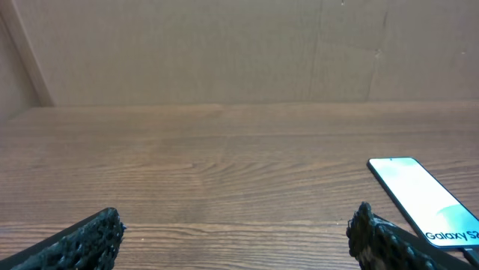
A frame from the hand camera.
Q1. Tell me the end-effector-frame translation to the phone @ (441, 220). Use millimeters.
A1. right by 237mm, down by 141mm and forward by 140mm

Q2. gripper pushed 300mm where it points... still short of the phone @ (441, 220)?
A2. no

